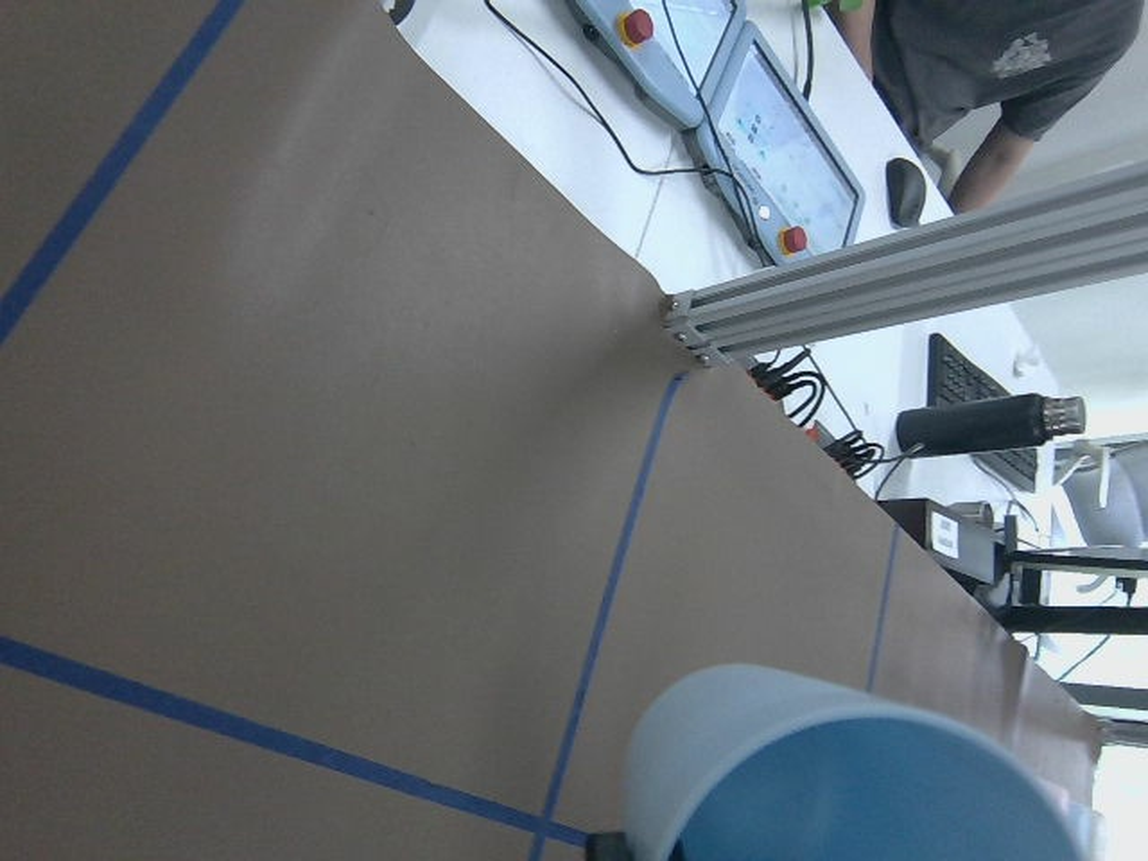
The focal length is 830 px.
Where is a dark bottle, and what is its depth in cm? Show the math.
Pixel: (1023, 420)
Endpoints: (988, 400), (993, 448)
Apparent size = √((993 − 988)² + (448 − 400)²) = 48 px
Physical size ≈ 6.4 cm
Depth = focal length × physical size / apparent size = 830 × 6.4 / 48 = 110.7 cm
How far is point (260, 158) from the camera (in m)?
0.44
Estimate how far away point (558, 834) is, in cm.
53.9
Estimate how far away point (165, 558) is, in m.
0.39
